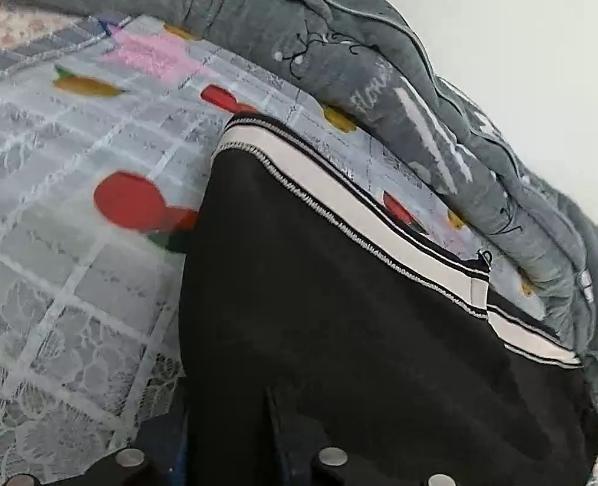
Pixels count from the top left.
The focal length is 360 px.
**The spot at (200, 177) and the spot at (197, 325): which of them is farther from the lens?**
The spot at (200, 177).

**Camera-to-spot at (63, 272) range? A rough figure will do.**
125 millimetres.

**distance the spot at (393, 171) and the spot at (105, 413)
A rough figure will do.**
474 millimetres.

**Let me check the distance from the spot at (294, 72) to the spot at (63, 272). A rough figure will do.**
442 millimetres.

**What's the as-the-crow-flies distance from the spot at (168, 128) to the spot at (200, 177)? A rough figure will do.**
61 millimetres.

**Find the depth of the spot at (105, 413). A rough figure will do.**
99 millimetres.

